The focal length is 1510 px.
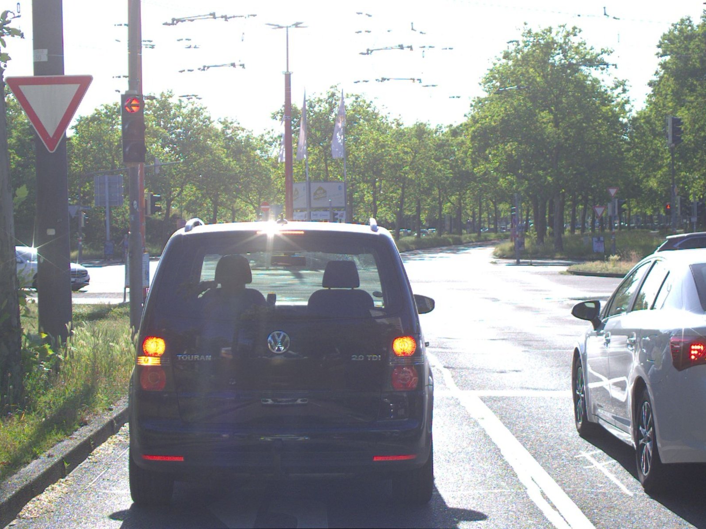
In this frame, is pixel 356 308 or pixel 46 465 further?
pixel 46 465

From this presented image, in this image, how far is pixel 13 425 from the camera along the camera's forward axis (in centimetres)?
1075

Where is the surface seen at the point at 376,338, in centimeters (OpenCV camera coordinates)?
(12, 39, 802)

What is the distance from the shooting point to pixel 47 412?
1202 cm

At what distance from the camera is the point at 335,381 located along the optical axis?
8012mm

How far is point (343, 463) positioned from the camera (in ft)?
26.0

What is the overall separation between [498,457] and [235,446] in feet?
10.4

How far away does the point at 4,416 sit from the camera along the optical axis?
11.5 m

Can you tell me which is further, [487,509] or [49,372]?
[49,372]

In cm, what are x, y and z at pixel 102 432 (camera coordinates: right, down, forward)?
(-184, 122, 1103)

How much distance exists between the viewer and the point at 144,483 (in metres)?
8.34

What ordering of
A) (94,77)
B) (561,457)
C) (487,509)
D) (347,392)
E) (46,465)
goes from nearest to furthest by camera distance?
(347,392) < (487,509) < (46,465) < (561,457) < (94,77)

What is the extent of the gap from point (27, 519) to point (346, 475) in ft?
5.77

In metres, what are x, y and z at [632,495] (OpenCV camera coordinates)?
(1.69, 1.39, 9.19)

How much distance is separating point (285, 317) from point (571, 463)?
227 centimetres

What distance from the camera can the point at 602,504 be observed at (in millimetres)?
8830

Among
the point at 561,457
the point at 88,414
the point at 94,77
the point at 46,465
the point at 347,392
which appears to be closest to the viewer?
the point at 347,392

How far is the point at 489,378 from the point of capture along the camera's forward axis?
662 inches

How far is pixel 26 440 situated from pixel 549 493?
3.60 m

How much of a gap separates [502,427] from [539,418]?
2.40 ft

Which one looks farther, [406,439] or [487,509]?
[487,509]

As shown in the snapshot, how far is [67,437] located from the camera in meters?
10.5

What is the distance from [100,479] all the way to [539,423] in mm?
4459
